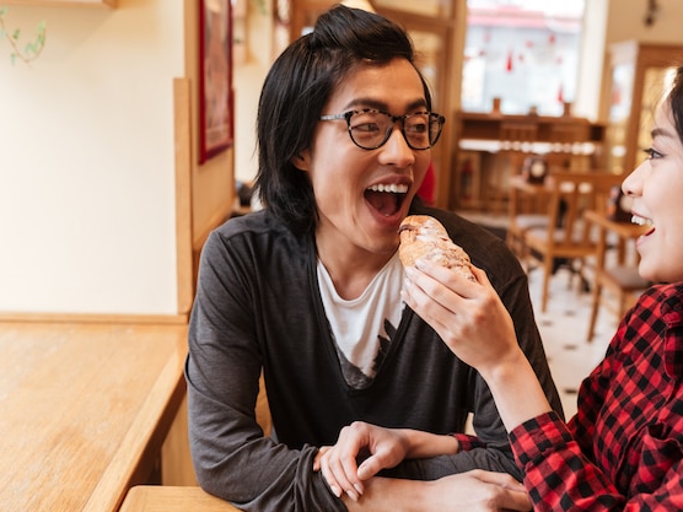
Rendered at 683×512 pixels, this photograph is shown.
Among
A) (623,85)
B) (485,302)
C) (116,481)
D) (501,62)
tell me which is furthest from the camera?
(501,62)

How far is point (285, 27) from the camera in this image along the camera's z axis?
599 cm

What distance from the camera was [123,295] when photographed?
2074 millimetres

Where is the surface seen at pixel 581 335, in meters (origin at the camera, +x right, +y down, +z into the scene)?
(1.64, 0.55, 4.47)

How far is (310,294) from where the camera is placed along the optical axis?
1.33 meters

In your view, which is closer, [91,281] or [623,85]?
[91,281]

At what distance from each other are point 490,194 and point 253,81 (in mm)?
4631

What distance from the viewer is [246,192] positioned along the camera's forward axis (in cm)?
352

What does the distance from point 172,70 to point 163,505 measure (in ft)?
4.33

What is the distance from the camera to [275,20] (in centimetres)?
550

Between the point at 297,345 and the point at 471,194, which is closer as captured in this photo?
the point at 297,345

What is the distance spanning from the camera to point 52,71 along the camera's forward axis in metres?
1.92

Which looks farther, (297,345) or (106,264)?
(106,264)

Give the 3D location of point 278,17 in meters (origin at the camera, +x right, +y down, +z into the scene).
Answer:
(-0.53, -2.01, 5.54)

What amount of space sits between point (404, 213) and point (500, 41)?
9.33m

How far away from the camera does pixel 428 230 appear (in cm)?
117

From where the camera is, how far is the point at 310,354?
1333mm

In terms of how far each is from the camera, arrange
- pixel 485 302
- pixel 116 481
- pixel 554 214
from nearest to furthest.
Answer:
pixel 485 302 < pixel 116 481 < pixel 554 214

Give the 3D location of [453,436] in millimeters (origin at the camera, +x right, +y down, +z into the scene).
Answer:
(212, 340, 1236)

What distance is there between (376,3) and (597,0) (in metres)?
4.05

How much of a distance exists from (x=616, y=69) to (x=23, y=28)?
7862 millimetres

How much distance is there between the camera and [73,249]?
80.4 inches

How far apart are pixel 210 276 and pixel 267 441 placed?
1.15 feet
